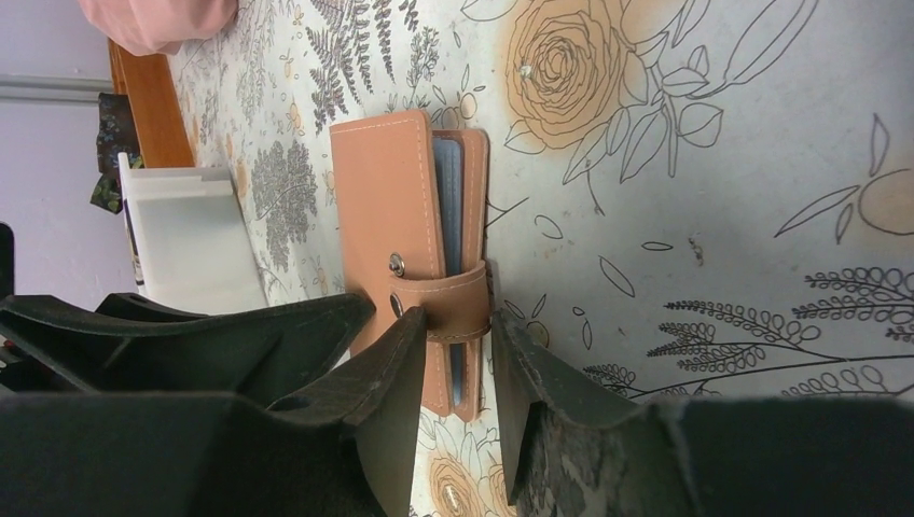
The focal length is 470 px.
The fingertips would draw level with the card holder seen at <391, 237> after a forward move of 1.3 inches.
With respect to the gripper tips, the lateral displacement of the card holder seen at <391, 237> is 0.9 inches to the left.
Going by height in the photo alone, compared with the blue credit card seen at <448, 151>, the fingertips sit lower.
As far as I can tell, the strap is 5.7 inches from the camera.
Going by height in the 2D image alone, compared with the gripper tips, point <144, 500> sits lower.
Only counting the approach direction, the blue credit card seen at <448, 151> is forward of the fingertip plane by 1.6 inches.
